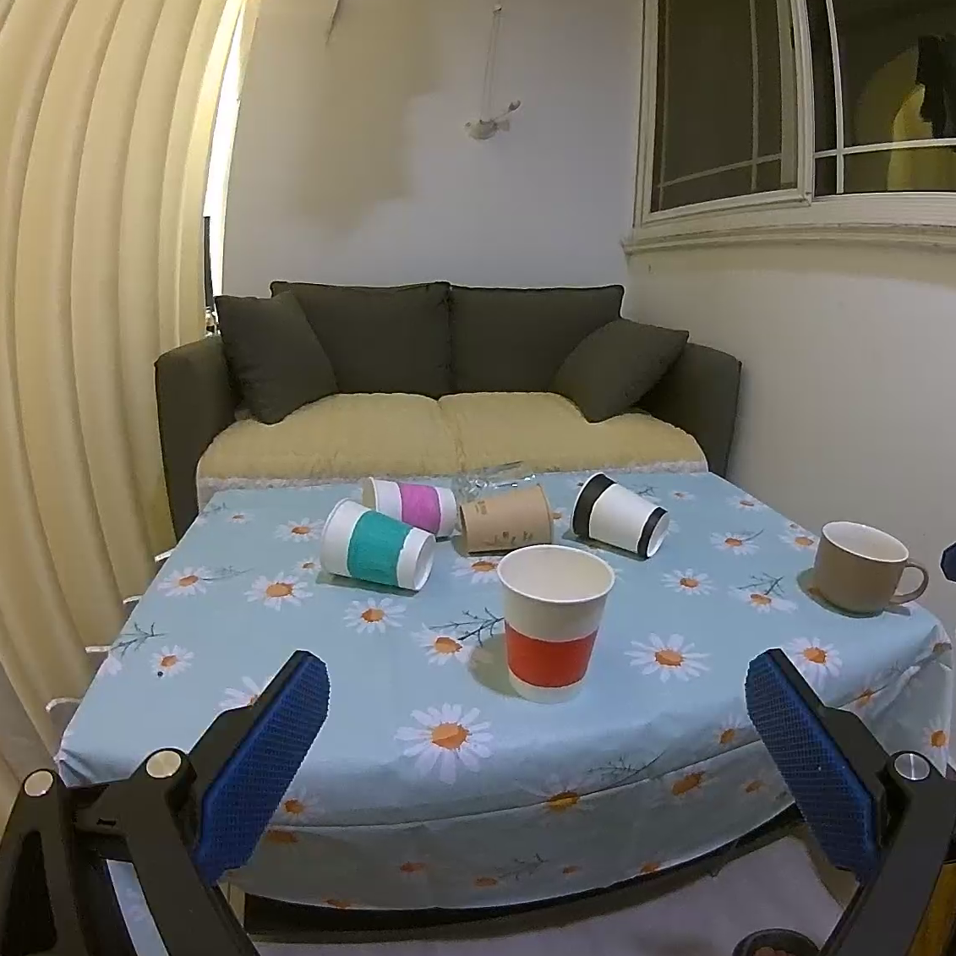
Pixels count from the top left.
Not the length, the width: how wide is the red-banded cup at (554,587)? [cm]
about 6.0 centimeters
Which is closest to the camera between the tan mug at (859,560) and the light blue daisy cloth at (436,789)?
the light blue daisy cloth
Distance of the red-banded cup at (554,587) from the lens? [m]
about 0.329 meters
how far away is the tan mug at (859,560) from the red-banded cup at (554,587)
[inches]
about 12.2 inches
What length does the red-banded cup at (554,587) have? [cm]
about 10.6 centimeters
